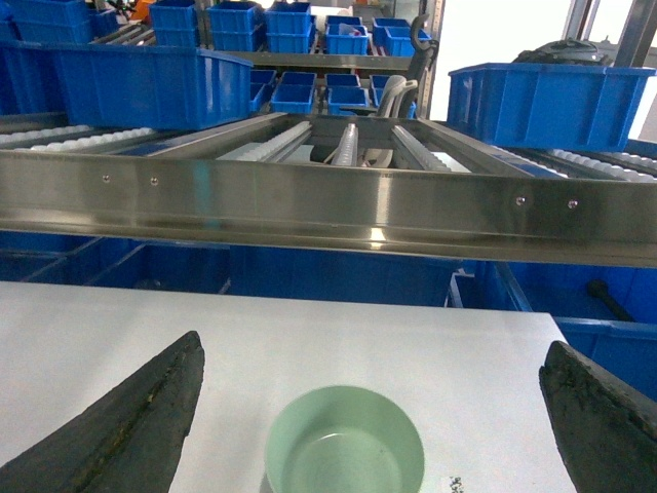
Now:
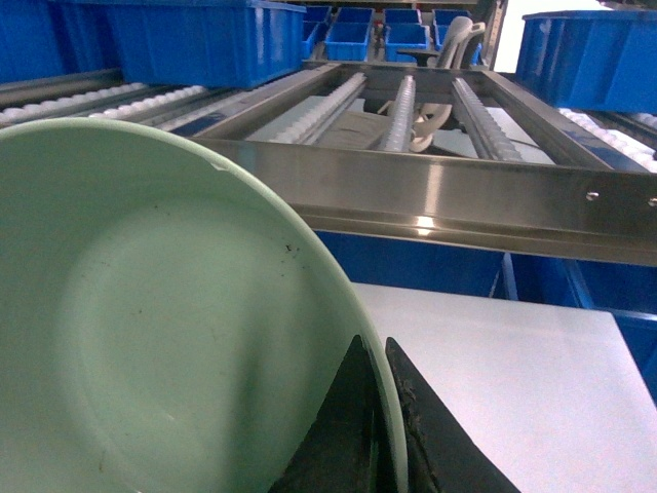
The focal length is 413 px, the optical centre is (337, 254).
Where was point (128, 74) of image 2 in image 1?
[74, 117]
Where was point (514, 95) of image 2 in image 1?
[448, 134]
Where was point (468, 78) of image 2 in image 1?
[406, 126]
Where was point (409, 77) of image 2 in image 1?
[351, 124]
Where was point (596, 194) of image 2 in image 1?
[523, 199]
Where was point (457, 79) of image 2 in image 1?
[396, 126]
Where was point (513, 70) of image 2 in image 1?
[445, 119]
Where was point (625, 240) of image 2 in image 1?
[554, 241]
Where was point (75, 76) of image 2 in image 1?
[15, 117]
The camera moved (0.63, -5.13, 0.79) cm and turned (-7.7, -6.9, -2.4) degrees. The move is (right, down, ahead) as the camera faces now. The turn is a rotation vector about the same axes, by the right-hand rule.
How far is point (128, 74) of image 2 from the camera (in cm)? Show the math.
In image 1: (74, 117)
Lens distortion: small
With the camera's turn undone = (74, 117) rotated by (7.7, 6.9, 2.4) degrees = (134, 54)
Parallax in y = 54 − 74 = -20 px
Pixels from centre = 54 − 254 = -200 px
Depth = (focal length × move down − pixels from centre × move ahead) / parallax = (413 × (-5.13) − (-200) × 0.79) / (-20) = (-2118.69 − (-158)) / (-20) = -1960.69 / (-20) = 98.0 cm
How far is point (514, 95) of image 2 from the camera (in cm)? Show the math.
In image 1: (448, 134)
Lens distortion: small
With the camera's turn undone = (448, 134) rotated by (7.7, 6.9, 2.4) degrees = (517, 71)
Parallax in y = 71 − 95 = -24 px
Pixels from centre = 71 − 254 = -183 px
Depth = (focal length × move down − pixels from centre × move ahead) / parallax = (413 × (-5.13) − (-183) × 0.79) / (-24) = (-2118.69 − (-144.57)) / (-24) = -1974.12 / (-24) = 82.3 cm
